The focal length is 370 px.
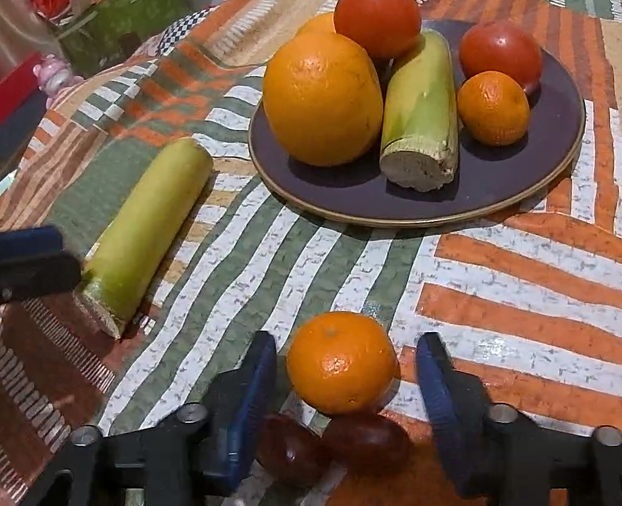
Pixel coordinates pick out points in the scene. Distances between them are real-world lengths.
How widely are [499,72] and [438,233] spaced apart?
98mm

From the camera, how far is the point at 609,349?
10.0 cm

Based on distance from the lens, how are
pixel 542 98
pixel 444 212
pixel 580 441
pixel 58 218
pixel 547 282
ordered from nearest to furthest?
1. pixel 580 441
2. pixel 547 282
3. pixel 444 212
4. pixel 542 98
5. pixel 58 218

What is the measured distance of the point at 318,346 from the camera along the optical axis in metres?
0.105

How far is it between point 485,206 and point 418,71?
7.9 cm

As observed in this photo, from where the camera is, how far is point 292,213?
0.582ft

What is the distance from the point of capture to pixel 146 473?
2.23 inches

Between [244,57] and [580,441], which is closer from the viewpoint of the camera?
[580,441]

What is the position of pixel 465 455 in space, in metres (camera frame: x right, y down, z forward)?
(0.032, 0.043, 0.065)

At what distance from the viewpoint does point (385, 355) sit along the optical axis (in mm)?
106

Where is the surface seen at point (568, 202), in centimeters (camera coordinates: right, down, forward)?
(10.9, -2.2, 13.1)

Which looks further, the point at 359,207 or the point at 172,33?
the point at 172,33

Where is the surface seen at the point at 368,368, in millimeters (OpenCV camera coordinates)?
(16, 33, 101)

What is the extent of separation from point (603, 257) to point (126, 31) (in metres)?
1.541

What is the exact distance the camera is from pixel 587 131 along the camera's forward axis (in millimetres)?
155

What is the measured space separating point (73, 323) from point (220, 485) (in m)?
0.158

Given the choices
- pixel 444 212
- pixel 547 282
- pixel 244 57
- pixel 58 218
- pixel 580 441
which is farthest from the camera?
pixel 244 57

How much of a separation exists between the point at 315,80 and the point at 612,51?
0.269 metres

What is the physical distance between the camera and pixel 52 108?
1.077 ft

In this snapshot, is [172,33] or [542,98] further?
[172,33]

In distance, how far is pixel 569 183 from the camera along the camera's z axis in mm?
134

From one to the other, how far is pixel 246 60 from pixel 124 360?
0.929 ft

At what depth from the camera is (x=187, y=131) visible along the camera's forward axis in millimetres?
249
